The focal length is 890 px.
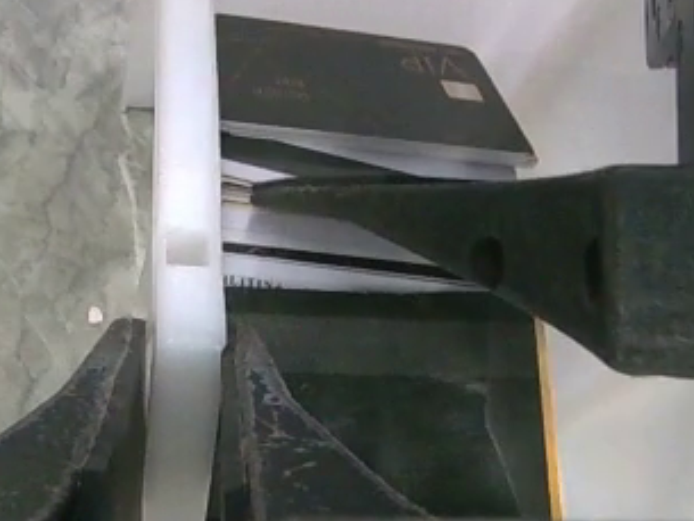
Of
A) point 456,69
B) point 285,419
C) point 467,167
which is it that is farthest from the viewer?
point 456,69

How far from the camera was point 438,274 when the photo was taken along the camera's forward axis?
0.702ft

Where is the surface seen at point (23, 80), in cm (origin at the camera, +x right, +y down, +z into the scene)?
(-8.3, -4.6, 22.0)

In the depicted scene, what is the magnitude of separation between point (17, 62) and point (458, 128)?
0.12 m

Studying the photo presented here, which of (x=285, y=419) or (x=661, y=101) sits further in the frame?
(x=661, y=101)

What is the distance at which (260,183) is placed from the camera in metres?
0.21

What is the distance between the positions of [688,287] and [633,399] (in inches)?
4.33

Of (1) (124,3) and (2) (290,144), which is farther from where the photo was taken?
(1) (124,3)

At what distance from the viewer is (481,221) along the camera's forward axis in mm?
136

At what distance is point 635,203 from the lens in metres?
0.10

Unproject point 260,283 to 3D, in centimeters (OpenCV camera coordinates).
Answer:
(-2.0, 0.5, 20.2)

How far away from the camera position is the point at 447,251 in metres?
0.14

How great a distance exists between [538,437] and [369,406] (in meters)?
0.04

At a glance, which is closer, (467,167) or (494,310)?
(494,310)

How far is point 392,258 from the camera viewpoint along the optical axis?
21.3 cm

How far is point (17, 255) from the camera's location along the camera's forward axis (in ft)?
0.65

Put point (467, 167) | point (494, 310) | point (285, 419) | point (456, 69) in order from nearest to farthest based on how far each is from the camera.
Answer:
point (285, 419), point (494, 310), point (467, 167), point (456, 69)

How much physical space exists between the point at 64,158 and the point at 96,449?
0.14 m

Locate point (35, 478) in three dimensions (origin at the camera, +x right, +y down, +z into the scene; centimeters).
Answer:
(-2.9, 2.0, 7.9)

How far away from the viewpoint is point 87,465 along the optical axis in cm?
8.3

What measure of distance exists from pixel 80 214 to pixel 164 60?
0.07 m

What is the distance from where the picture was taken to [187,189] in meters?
0.14

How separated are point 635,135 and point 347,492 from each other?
0.501 ft
